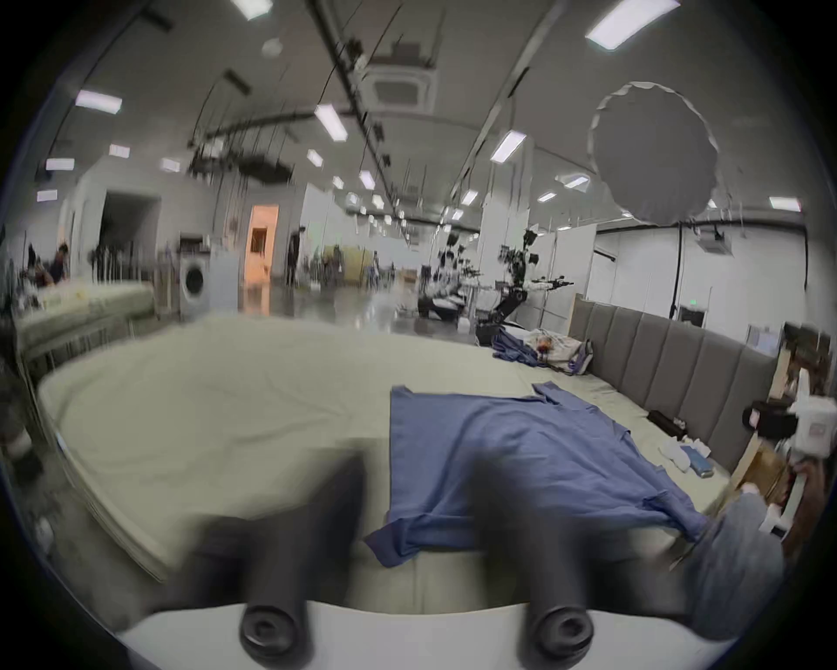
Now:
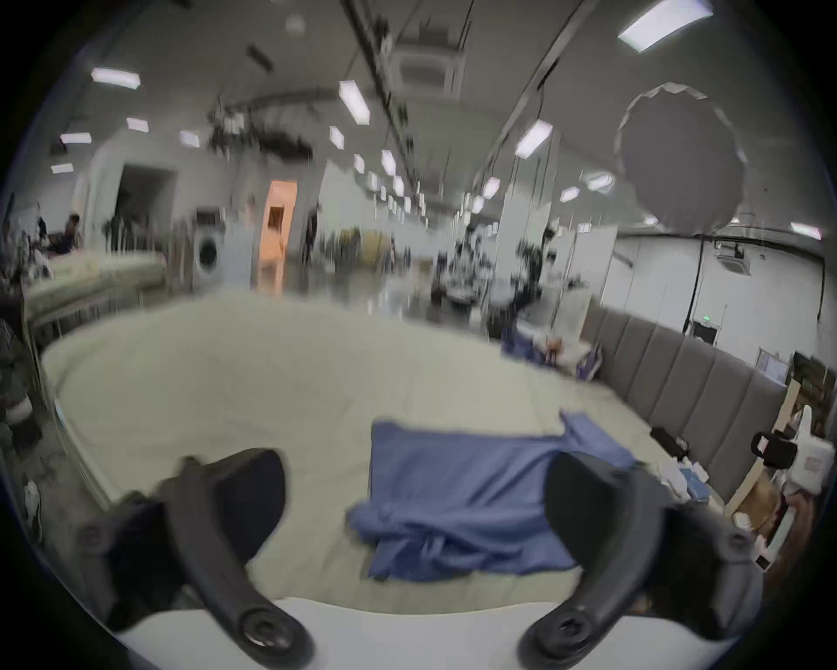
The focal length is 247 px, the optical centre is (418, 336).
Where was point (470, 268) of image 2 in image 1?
[454, 277]
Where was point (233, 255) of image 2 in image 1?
[219, 280]
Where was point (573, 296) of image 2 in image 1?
[558, 294]
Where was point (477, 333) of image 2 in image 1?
[467, 340]
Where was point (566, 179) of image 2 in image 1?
[543, 183]
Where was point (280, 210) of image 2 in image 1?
[263, 232]
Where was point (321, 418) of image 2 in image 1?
[323, 429]
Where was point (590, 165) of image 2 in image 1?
[565, 166]
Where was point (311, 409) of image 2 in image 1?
[313, 422]
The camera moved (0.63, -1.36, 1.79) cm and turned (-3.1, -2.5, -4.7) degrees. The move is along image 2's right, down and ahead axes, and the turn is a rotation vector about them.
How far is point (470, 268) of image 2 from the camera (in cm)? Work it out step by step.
Same point in image 1: (454, 277)
Lens distortion: small
Corrected for the turn = (454, 277) rotated by (3.1, 2.5, 4.7) degrees = (471, 266)
Parallax in y = 266 - 268 = -2 px, too small to triangulate
Depth by eye ≈ 416.6 cm
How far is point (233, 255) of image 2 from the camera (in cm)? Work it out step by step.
Same point in image 1: (219, 280)
Lens distortion: too large to triangulate
Depth by eye ≈ 219.2 cm
